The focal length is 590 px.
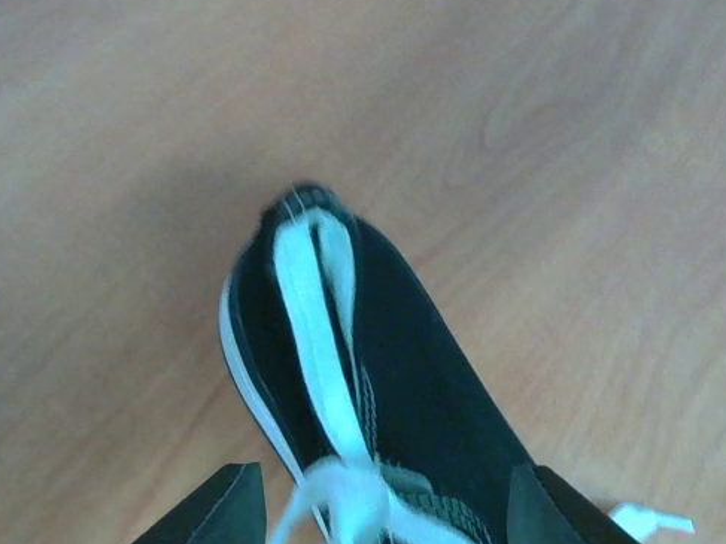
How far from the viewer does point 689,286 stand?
25.0 centimetres

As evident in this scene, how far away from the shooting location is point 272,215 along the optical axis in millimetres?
142

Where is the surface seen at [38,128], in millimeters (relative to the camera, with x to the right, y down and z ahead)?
(-108, -47, 197)

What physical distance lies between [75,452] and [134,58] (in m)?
0.136

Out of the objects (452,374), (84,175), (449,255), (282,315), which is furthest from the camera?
(449,255)

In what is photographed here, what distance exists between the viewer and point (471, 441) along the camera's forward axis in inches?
6.77

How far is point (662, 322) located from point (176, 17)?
22.9 centimetres

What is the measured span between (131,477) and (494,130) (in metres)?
0.189

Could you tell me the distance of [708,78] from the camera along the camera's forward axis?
294 mm

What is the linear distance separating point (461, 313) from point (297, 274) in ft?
0.303

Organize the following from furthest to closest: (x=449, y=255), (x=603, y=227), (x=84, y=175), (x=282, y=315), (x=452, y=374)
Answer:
(x=603, y=227) → (x=449, y=255) → (x=84, y=175) → (x=452, y=374) → (x=282, y=315)

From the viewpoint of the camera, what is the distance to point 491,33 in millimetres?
263

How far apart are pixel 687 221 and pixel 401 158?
0.454 feet

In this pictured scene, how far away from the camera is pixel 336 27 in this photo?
24.1 cm

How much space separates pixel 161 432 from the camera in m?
0.178

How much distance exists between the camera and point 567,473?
208mm

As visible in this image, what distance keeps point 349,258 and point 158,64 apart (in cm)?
12.3

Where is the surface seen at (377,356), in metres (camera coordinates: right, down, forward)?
(0.004, 0.024, 0.167)

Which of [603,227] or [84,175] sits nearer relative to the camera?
[84,175]

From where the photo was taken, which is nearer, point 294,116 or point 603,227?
point 294,116

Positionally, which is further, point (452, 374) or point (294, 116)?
point (294, 116)

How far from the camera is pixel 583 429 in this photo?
0.216m

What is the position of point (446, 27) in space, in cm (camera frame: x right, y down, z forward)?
(3.7, -10.7, 25.7)
